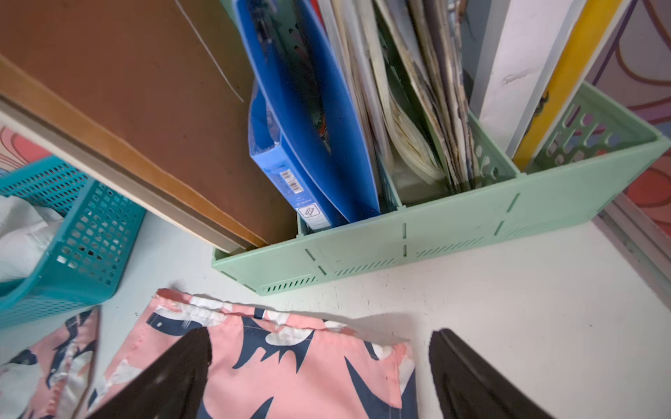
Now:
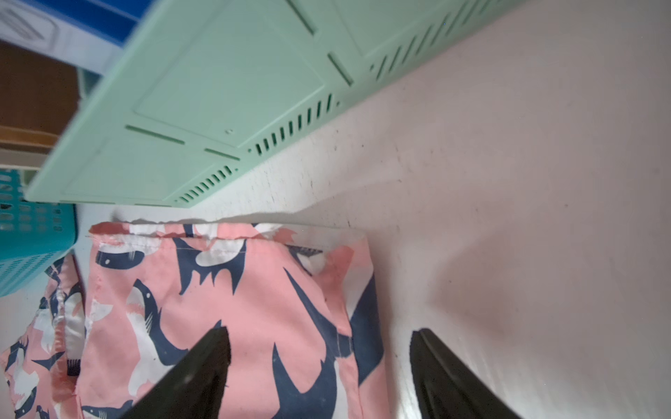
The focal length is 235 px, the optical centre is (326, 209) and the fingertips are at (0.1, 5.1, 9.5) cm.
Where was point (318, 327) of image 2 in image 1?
[367, 409]
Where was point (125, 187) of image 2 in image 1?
[249, 272]
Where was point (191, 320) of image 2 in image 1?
[239, 395]
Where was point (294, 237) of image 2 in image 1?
[356, 335]
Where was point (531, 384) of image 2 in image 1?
out of view
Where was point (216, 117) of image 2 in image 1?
[340, 254]
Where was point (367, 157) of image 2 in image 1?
[406, 295]
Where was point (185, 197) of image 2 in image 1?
[271, 288]
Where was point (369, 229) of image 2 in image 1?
[406, 340]
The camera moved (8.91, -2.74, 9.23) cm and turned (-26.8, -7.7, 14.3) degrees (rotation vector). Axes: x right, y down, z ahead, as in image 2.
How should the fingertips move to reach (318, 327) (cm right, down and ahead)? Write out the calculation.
Same point in image 1: (367, 409)
Lens distortion: small
With the camera's turn undone = (367, 409) rotated by (26.8, 7.7, -14.3) degrees = (416, 255)
Disparity in x = 416 - 318 = 98 px
Pixels from centre = 416 - 326 = 90 px
Depth = (focal length * move right - pixels from centre * move ahead) / disparity = (235 * 8.91 - 90 * 9.23) / 98 = (2093.85 - 830.7) / 98 = 1263.15 / 98 = 12.9 cm
Right of the camera ~ -0.4 cm
Down from the camera ~ 6.0 cm
From the fingertips = (right, down, depth) - fingertips = (-0.4, 6.0, 12.9) - (0.1, 5.1, 9.5) = (-0.5, 0.9, 3.4) cm
Between the fingers? no
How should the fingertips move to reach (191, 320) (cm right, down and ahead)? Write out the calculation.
Same point in image 1: (239, 395)
Lens distortion: small
With the camera's turn undone = (239, 395) rotated by (26.8, 7.7, -14.3) degrees = (313, 263)
Disparity in x = 313 - 191 = 122 px
Pixels from centre = 313 - 326 = -13 px
Depth = (focal length * move right - pixels from centre * move ahead) / disparity = (235 * 8.91 - (-13) * 9.23) / 122 = (2093.85 - (-119.99)) / 122 = 2213.84 / 122 = 18.1 cm
Right of the camera ~ -10.4 cm
Down from the camera ~ 8.0 cm
From the fingertips = (right, down, depth) - fingertips = (-10.4, 8.0, 18.1) - (0.1, 5.1, 9.5) = (-10.5, 2.9, 8.6) cm
Between the fingers? no
